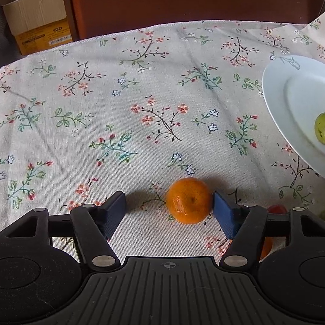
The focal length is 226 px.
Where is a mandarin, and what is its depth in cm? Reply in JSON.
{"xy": [189, 200], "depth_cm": 14.7}
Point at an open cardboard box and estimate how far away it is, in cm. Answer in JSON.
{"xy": [34, 21], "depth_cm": 31.9}
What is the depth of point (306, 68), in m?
0.265
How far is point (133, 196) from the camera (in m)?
0.170
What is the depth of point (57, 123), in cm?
20.3
